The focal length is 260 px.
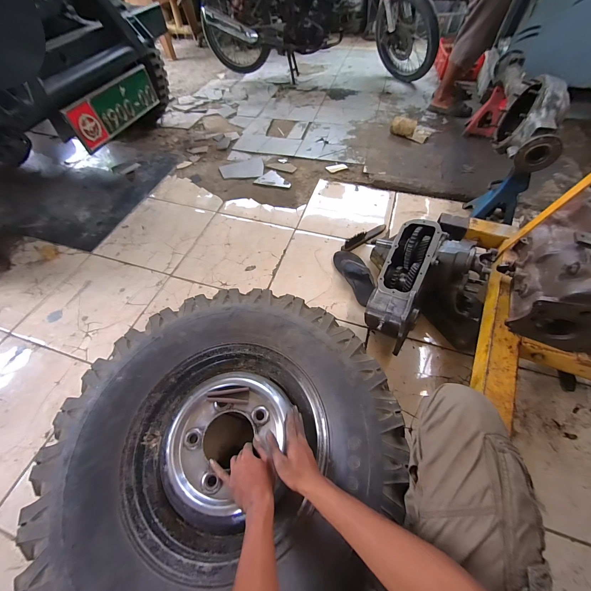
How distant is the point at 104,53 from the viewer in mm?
914

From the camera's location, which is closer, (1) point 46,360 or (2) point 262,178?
(1) point 46,360

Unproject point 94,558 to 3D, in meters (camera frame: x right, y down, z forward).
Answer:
(-0.332, 0.432, 0.431)

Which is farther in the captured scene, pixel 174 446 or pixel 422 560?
pixel 174 446

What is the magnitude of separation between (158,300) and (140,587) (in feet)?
2.518

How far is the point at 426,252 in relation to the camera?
0.795 metres

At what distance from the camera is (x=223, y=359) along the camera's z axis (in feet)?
2.288

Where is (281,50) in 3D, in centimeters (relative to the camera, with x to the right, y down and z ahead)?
(-9.8, -166.8, 177.9)

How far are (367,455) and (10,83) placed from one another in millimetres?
1264

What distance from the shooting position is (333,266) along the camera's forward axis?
1046mm

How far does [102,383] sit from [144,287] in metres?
0.488

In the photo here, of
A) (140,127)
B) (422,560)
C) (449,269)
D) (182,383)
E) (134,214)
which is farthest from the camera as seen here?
(140,127)

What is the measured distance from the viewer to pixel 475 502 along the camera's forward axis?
386 mm

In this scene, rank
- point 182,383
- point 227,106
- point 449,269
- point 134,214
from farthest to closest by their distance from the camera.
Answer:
point 227,106 > point 134,214 > point 449,269 > point 182,383

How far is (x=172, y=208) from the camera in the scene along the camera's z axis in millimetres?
1225

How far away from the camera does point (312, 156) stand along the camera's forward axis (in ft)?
4.768

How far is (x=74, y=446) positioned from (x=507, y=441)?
0.791m

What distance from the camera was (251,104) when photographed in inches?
68.77

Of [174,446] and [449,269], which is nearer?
[174,446]

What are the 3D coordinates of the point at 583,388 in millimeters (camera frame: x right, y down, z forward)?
(814, 262, 740)

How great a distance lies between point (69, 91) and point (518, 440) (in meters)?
1.664

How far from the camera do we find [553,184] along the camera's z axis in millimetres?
1224

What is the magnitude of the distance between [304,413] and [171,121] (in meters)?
1.900
